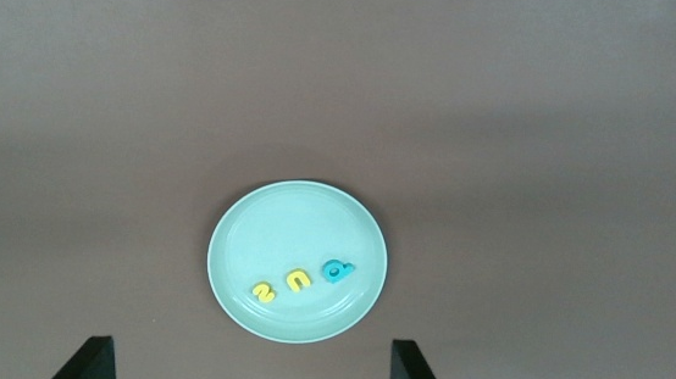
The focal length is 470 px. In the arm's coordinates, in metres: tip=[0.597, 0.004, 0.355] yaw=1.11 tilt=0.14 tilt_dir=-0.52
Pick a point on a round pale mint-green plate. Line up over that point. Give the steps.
Round pale mint-green plate: pixel (289, 226)
Going straight down, the gripper lands at: (277, 151)
Gap right in the picture: about 0.013 m
Gap up in the picture: about -0.086 m
Picture right, in the arm's axes = (cos(yaw), sin(yaw)) = (cos(1.11), sin(1.11)) = (0.445, 0.896)
Picture up, in the arm's axes = (-sin(yaw), cos(yaw)) = (-0.896, 0.445)
Move = gap right * picture right + gap up * picture up = 0.013 * (0.445, 0.896) + (-0.086) * (-0.896, 0.445) = (0.083, -0.027) m
Goal = tip + move = (0.597, 0.004) + (0.083, -0.027) = (0.680, -0.023) m
Distance to move = sqrt(0.083^2 + (-0.027)^2) = 0.087 m
Lined up already (within 0.02 m)? 0.087 >= 0.02, so no
